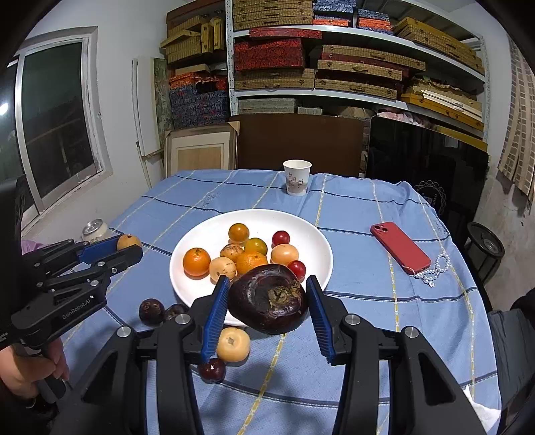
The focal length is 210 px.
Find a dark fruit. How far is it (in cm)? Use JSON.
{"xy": [267, 297], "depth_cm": 10.2}
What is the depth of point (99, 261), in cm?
12.6
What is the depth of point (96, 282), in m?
0.102
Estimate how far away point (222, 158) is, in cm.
134.8
